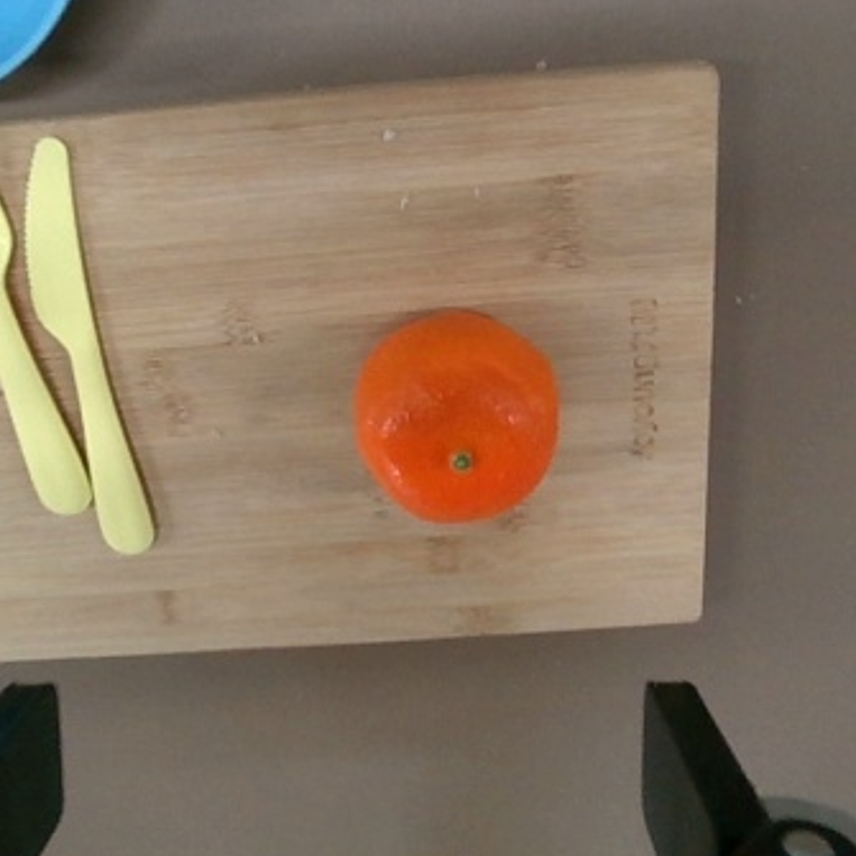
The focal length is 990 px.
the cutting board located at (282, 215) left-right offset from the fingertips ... left by 3.9 cm
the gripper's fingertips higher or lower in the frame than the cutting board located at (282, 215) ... lower
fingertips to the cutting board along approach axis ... 20.5 cm
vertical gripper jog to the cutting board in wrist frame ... up by 8.6 cm
